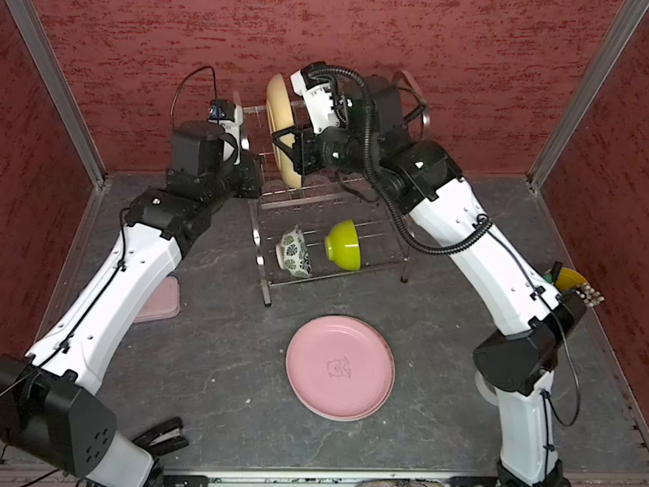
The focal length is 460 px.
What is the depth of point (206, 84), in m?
1.04
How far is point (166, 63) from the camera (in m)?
1.00
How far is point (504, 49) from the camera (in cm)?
97.5
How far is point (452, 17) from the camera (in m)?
0.92
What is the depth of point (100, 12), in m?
0.92
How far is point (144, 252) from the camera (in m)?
0.51
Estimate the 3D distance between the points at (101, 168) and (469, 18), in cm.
97.6
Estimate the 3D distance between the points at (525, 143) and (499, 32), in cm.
35.2
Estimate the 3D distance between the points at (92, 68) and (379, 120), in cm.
76.9
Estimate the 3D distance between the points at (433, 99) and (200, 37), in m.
0.54
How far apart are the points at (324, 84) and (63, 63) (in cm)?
70.1
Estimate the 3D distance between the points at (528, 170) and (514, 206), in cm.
14.9
